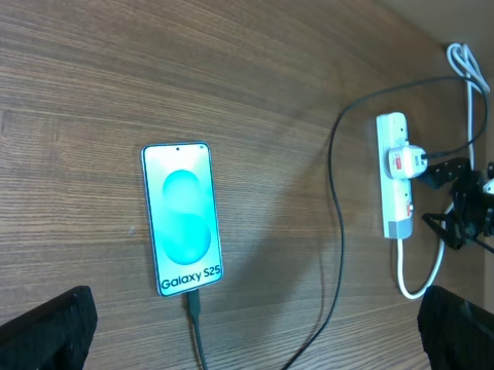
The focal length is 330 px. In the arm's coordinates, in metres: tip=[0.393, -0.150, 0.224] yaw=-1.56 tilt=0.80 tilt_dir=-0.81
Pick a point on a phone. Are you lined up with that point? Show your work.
Phone: at (178, 174)
Going straight down, the gripper lands at: (92, 234)
Gap right in the image ≈ 0.075 m
Gap up in the image ≈ 0.057 m
Image right, in the arm's axes = (cos(yaw), sin(yaw)) = (cos(-1.56), sin(-1.56)) = (0.011, -1.000)
Image up, in the arm's axes = (-sin(yaw), cos(yaw)) = (1.000, 0.011)
Move = gap right × image right + gap up × image up = 0.075 × (0.011, -1.000) + 0.057 × (1.000, 0.011) = (0.058, -0.074) m
New position = tip + move = (0.393, -0.150) + (0.058, -0.074) = (0.451, -0.224) m
Distance to move = √(0.058² + (-0.074)²) = 0.094 m
Lined up (within 0.02 m)? 0.094 ≥ 0.02, so no
